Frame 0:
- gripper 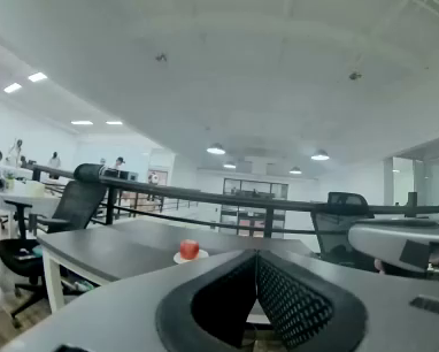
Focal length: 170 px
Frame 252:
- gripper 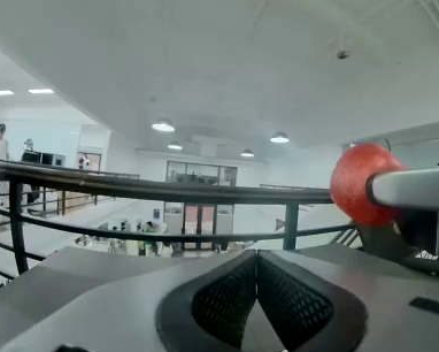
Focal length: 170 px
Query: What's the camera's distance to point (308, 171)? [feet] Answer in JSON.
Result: {"estimate_ft": 16}
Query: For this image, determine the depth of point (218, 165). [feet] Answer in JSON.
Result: {"estimate_ft": 22}
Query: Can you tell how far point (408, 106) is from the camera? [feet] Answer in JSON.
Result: {"estimate_ft": 6}
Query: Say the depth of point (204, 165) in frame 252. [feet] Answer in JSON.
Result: {"estimate_ft": 22}
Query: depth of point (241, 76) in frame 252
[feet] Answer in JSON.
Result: {"estimate_ft": 12}
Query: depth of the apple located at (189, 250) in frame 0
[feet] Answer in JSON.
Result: {"estimate_ft": 2}
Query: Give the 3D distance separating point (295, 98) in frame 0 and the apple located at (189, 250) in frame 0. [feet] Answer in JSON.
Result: {"estimate_ft": 14}
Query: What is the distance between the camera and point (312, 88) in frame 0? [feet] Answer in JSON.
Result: {"estimate_ft": 11}
